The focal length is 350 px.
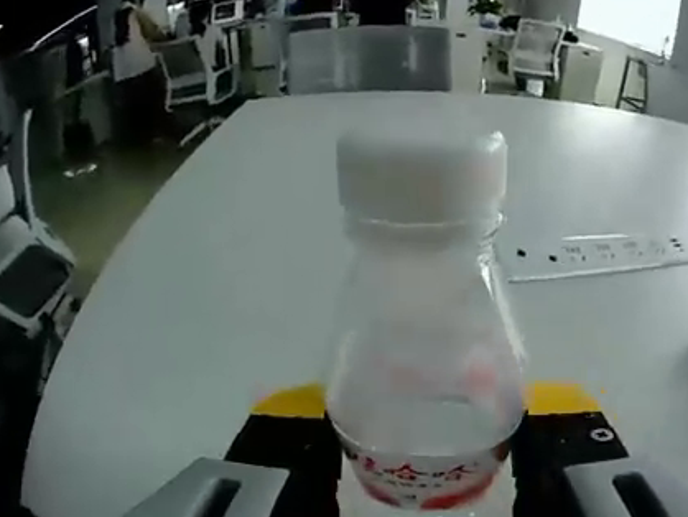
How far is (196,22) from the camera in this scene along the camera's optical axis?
7.001ft

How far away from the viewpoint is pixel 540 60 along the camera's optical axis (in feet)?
7.677

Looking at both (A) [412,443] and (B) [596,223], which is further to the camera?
(B) [596,223]

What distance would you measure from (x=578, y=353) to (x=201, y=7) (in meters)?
3.184

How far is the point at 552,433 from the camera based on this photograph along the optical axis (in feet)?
0.218

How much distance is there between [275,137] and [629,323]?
584 millimetres

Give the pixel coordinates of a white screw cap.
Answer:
(422, 172)

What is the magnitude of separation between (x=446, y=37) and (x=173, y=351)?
910 millimetres

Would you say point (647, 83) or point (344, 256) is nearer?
point (344, 256)

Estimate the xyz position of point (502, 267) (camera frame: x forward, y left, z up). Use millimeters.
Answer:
(300, -147, -10)

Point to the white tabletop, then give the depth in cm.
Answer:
(219, 302), 30.8 cm

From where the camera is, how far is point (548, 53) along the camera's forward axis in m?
2.276

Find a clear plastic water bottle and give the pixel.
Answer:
(423, 335)

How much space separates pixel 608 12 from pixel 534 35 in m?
1.305

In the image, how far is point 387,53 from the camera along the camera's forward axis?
77.5 centimetres

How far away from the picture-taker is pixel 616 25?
82.98 inches

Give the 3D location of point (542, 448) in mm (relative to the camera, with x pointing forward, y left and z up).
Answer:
(62, -42, -46)

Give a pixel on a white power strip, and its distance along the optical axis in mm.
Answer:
(601,252), 294 mm

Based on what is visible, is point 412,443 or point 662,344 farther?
point 662,344

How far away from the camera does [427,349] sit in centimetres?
6.7

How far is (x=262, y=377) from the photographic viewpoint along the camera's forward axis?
0.813ft
